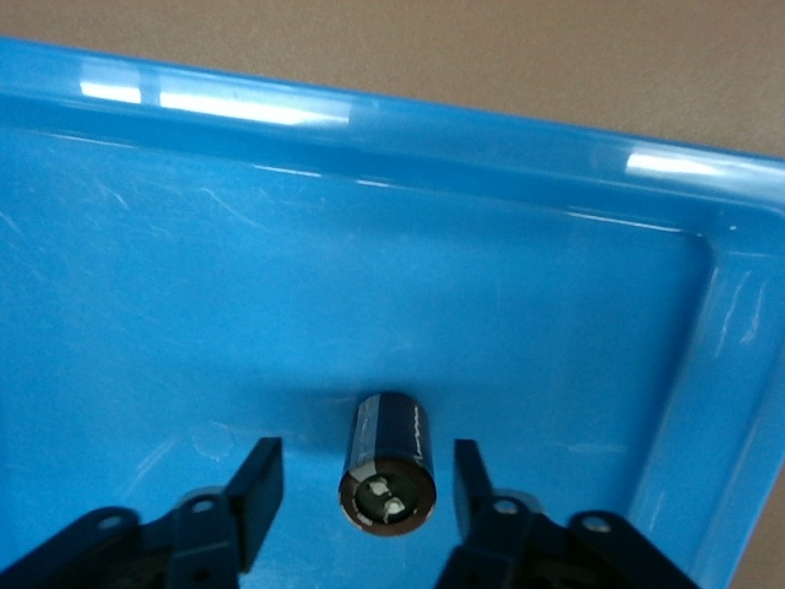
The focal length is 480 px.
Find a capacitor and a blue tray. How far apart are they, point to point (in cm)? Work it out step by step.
Capacitor: pixel (389, 464), depth ≈ 14.0 cm
Blue tray: pixel (369, 135), depth ≈ 12.9 cm
Gap across the image ≈ 9.3 cm
Depth gap = 14.0 - 12.9 = 1.1 cm
Straight-line distance = √(gap across the image² + depth gap²) = √(9.3² + 1.1²) = 9.4 cm
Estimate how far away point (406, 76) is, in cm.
15.1
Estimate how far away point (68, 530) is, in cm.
10.3
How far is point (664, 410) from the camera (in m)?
0.18
